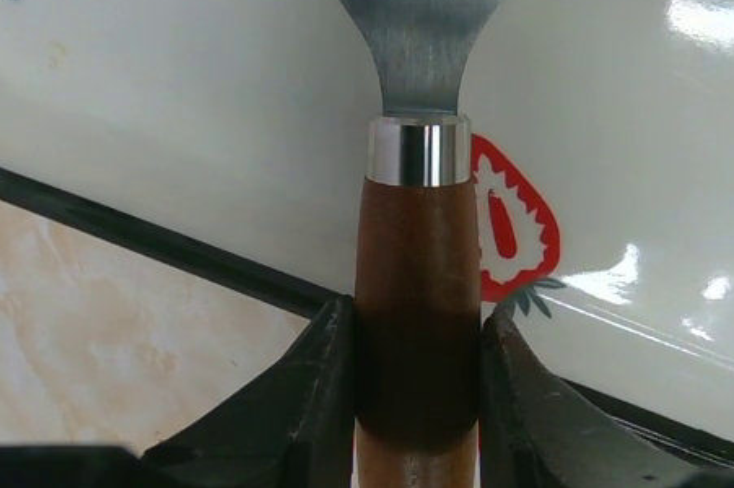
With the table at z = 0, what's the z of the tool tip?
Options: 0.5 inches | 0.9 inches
0.9 inches
